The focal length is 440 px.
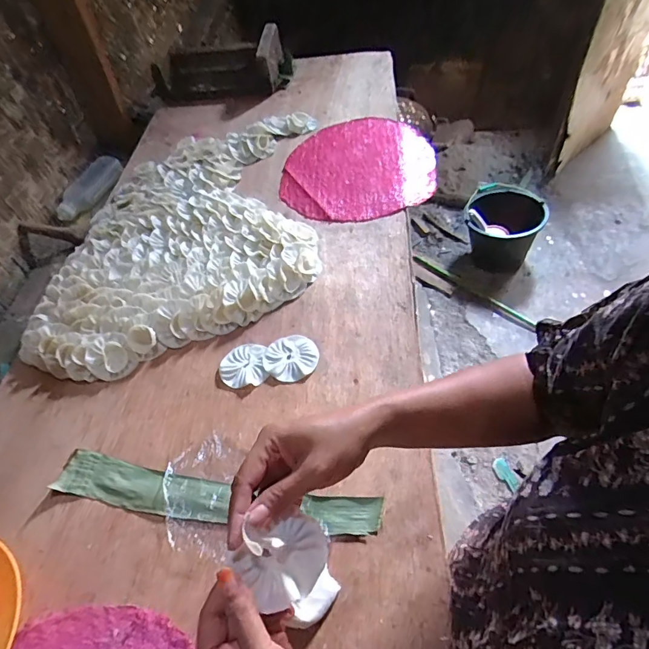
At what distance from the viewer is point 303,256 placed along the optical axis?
76.4cm

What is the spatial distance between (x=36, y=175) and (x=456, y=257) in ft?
5.475

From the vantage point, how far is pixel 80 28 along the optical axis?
3.285 ft

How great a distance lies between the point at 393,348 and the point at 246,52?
89.3cm

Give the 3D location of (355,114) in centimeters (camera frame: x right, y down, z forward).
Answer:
(7.5, -51.6, 108.7)

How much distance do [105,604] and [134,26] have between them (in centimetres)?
158.4

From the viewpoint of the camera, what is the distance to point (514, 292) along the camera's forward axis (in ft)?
6.301

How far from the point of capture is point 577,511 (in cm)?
27.6

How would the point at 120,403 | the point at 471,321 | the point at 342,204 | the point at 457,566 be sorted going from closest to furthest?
the point at 457,566 → the point at 120,403 → the point at 342,204 → the point at 471,321

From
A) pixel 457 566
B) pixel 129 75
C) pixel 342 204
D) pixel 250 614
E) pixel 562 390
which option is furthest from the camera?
pixel 129 75

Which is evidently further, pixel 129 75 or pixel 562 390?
pixel 129 75

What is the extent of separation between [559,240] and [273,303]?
178.0cm

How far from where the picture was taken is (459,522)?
52.09 inches

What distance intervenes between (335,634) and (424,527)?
142 mm

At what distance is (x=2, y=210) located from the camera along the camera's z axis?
35.95 inches

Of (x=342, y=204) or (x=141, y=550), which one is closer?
(x=141, y=550)

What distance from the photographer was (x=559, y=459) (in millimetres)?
323

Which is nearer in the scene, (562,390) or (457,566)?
(562,390)

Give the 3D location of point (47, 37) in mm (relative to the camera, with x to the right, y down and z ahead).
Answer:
(-623, -646, 995)

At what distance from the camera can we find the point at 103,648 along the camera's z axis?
17.64 inches

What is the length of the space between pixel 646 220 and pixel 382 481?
2.222 m

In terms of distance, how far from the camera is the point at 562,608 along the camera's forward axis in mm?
258

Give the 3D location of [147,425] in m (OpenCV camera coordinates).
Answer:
(-0.249, 0.142, 0.622)
